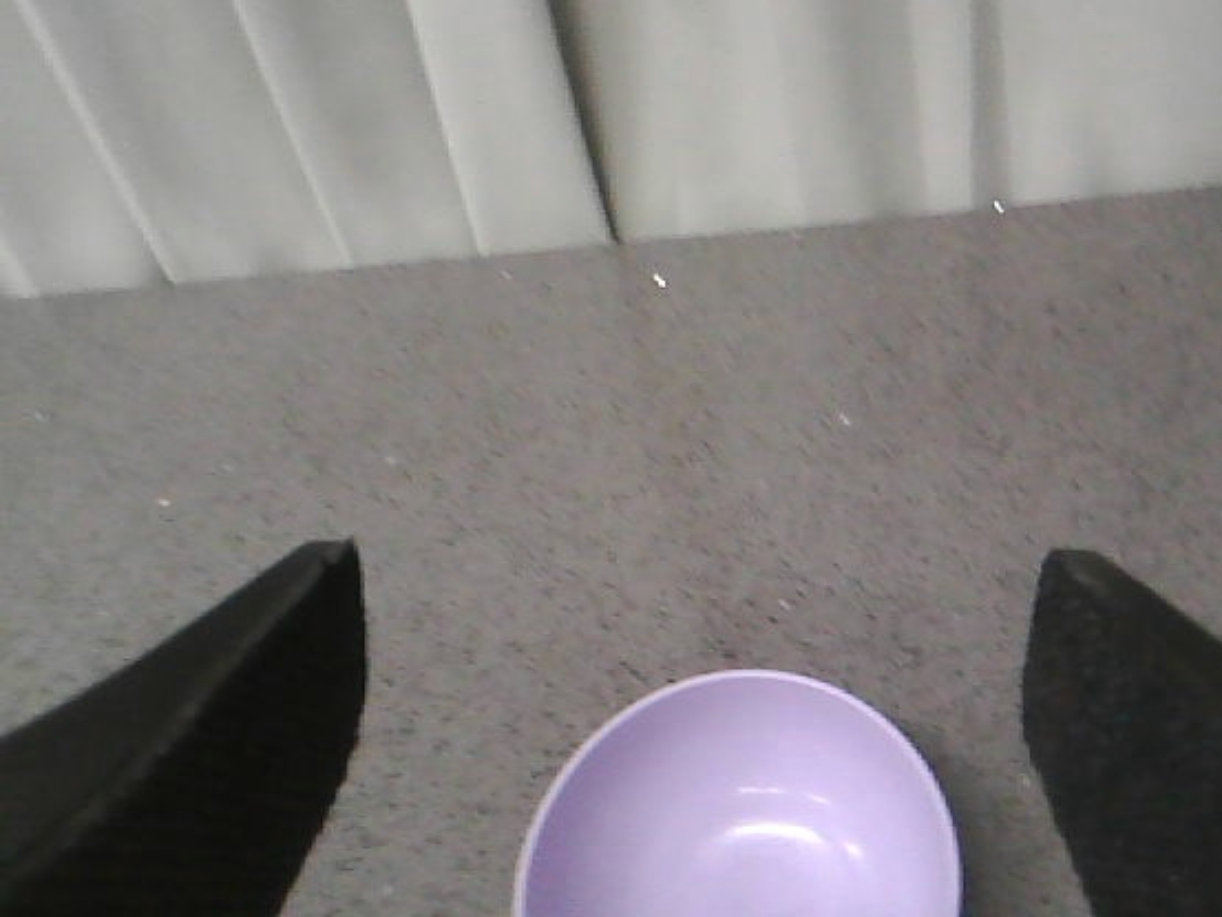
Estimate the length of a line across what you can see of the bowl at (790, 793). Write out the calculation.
Physical size: about 12.5 cm
Edges: (546, 793), (940, 793)
Size in the image = 940 - 546 = 394 px
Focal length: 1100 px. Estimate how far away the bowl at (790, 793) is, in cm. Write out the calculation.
Depth = focal length * physical size / size in the image = 1100 * 12.5 / 394 = 34.9 cm
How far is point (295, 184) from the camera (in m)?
0.74
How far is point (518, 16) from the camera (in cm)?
63.3
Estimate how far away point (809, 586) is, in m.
0.47
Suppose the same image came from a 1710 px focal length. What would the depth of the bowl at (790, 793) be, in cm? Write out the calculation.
Depth = focal length * physical size / size in the image = 1710 * 12.5 / 394 = 54.3 cm
